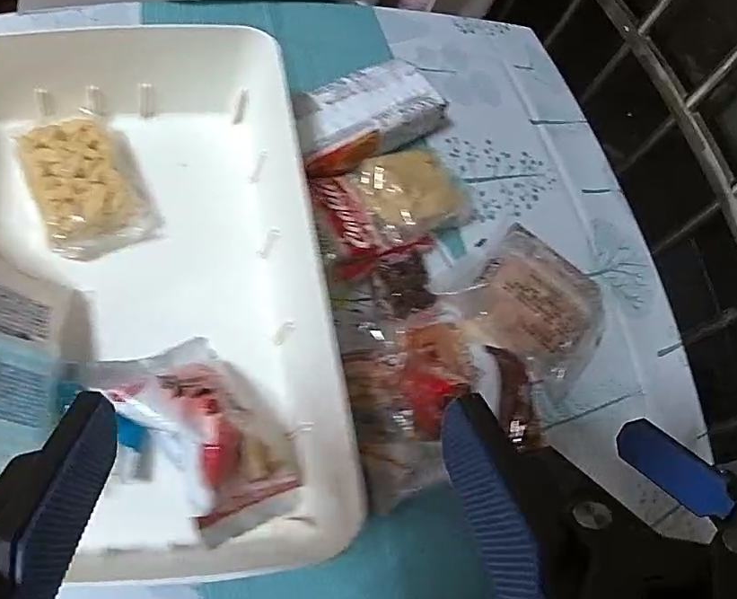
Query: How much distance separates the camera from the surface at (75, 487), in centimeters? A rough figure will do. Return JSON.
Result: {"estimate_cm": 9}
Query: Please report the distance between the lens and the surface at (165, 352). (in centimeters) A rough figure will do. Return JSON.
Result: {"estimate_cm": 29}
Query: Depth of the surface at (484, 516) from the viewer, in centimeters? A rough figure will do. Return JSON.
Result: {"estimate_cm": 10}
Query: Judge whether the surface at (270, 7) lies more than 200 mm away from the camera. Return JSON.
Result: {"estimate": true}
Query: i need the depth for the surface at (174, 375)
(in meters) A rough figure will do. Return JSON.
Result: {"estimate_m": 0.26}
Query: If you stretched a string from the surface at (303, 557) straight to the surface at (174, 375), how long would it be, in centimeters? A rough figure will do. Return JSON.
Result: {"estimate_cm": 11}
